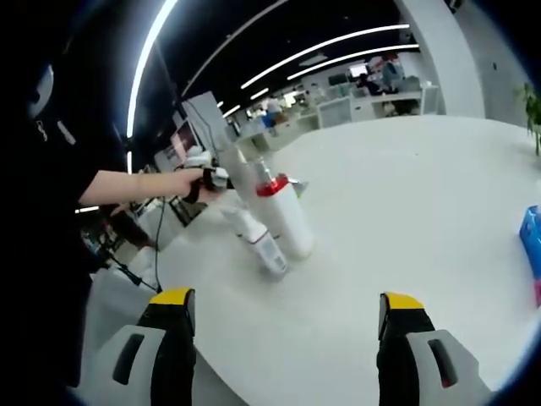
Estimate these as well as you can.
- What's nearer the camera in this picture, the point at (x=247, y=288) or the point at (x=319, y=164)?
A. the point at (x=247, y=288)
B. the point at (x=319, y=164)
- A. the point at (x=247, y=288)
- Camera-to-point at (x=309, y=336) range?
A. 16.1 cm
B. 22.8 cm
C. 32.2 cm
- A. 16.1 cm
- which one is more distant the point at (x=267, y=96) or the point at (x=229, y=299)
A. the point at (x=229, y=299)
B. the point at (x=267, y=96)
- B. the point at (x=267, y=96)
- what is distance of the point at (x=272, y=63) to the camera
A. 367.2 cm
B. 231.3 cm
- A. 367.2 cm
- Where along the depth axis is the point at (x=423, y=266), counting from the camera?
A. 28.6 cm
B. 16.2 cm
- B. 16.2 cm
- How far are the point at (x=319, y=164) and the point at (x=267, y=96) from each other?
A. 505.8 cm
B. 233.1 cm
- A. 505.8 cm
